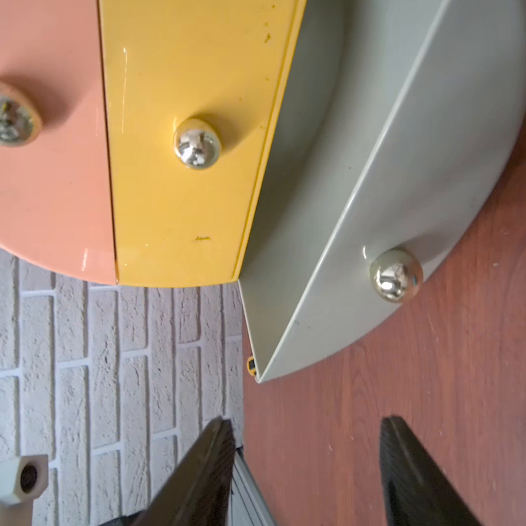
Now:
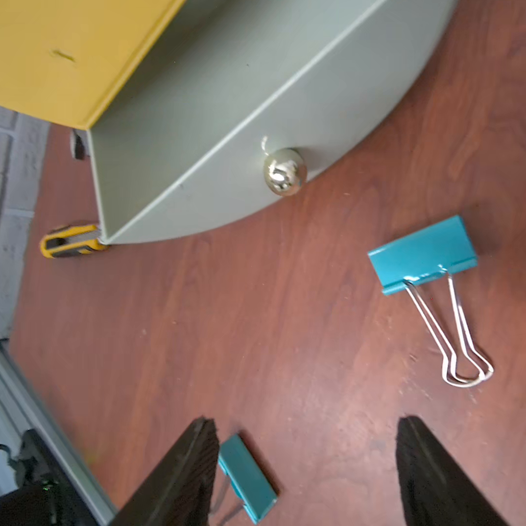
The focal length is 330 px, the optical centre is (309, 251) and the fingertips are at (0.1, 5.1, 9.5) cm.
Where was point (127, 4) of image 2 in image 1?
[222, 187]
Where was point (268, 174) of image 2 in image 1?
[376, 284]
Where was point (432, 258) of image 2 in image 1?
out of view
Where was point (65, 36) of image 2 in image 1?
[199, 225]
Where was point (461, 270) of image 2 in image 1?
out of view
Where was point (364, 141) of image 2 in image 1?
[494, 195]
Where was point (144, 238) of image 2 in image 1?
[289, 370]
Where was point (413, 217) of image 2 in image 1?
out of view
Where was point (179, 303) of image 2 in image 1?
[353, 416]
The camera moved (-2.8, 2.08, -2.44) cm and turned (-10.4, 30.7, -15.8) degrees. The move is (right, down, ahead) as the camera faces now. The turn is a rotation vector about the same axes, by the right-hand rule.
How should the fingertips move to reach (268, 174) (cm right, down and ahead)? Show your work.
In image 1: (376, 284)
Lens distortion: small
Corrected for the turn = (376, 284) rotated by (10.4, -30.7, 15.8) degrees = (192, 215)
Parallax in x = 192 − 268 = -76 px
Pixels from centre = 192 − 309 = -117 px
Depth = (focal length × move right − pixels from centre × move ahead) ÷ parallax = (330 × (-2.8) − (-117) × (-2.44)) ÷ (-76) = (-924 − 285.48) ÷ (-76) = -1209.48 ÷ (-76) = 15.9 cm
Right of the camera ≈ -2.0 cm
Down from the camera ≈ -3.5 cm
From the fingertips = (right, down, depth) − fingertips = (-2.0, -3.5, 15.9) − (0.1, 5.1, 9.5) = (-2.1, -8.6, 6.4) cm
Between the fingers? no
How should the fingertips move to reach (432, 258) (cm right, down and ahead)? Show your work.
In image 1: out of view, so can't triangulate
Estimated depth ≈ 17.3 cm
Right of the camera = (x − centre x) × depth ÷ focal length = (432 − 309) × 17.3 ÷ 330 = 6.4 cm
Down from the camera = (y − centre y) × depth ÷ focal length = (258 − 251) × 17.3 ÷ 330 = 0.4 cm
From the fingertips = (right, down, depth) − fingertips = (6.4, 0.4, 17.3) − (0.1, 5.1, 9.5) = (6.3, -4.7, 7.8) cm
Between the fingers? no
